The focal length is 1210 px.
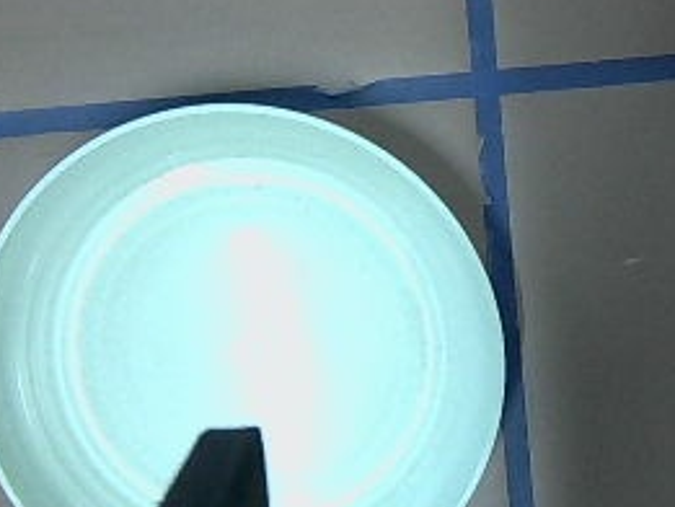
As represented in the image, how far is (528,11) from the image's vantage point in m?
0.445

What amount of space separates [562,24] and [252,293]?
156mm

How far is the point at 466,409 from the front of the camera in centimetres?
46.2

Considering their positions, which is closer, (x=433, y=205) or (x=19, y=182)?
(x=433, y=205)

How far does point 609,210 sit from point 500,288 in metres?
0.052

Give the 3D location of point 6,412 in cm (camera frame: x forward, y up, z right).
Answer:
(48.6, -5.9, -12.2)

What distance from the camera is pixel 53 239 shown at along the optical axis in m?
0.473

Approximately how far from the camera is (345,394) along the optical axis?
0.478 m

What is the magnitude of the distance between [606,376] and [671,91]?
11.4 cm

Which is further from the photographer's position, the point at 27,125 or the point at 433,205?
the point at 27,125

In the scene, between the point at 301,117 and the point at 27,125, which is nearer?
the point at 301,117

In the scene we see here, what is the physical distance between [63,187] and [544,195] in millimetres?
177

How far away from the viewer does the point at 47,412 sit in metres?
0.491

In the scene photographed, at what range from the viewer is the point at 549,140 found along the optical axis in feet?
1.487

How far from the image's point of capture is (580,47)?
17.51 inches

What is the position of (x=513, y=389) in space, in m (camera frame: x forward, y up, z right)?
(0.474, -0.053, 0.069)

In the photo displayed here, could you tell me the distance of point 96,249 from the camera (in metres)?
0.477

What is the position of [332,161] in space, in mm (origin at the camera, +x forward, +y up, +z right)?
(452, 34, -2)

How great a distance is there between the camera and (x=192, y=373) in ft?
1.593

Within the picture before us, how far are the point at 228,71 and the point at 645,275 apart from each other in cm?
17.7

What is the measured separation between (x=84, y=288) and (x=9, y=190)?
48 mm
